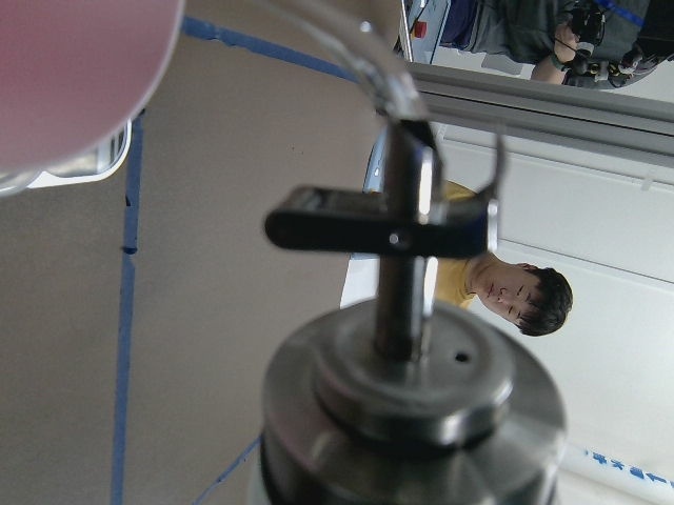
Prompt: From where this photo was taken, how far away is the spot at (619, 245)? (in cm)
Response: 222.9 centimetres, roughly.

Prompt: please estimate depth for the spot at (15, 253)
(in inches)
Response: About 8.4 inches.

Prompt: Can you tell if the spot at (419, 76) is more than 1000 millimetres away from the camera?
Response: No.

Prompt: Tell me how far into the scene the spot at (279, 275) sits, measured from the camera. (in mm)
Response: It's about 474 millimetres away.

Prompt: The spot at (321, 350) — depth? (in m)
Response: Maybe 0.140 metres.

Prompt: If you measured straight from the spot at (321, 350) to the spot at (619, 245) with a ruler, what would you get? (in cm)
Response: 245.8 centimetres

